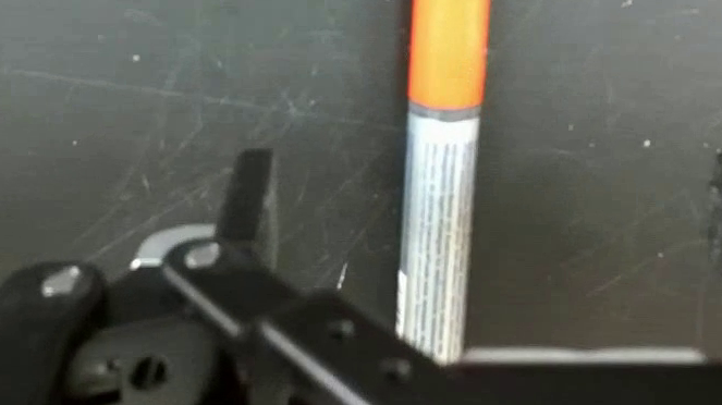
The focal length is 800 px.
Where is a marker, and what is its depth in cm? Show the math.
Pixel: (445, 17)
Edges: (408, 151), (475, 155)
Size in pixels = √((475 - 408)² + (155 - 151)²) = 67 px
True size ≈ 1.7 cm
Depth = focal length × true size / size in pixels = 800 × 1.7 / 67 = 20.3 cm
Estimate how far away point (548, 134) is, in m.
0.216
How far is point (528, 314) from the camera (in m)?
0.235
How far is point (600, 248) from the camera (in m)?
0.229
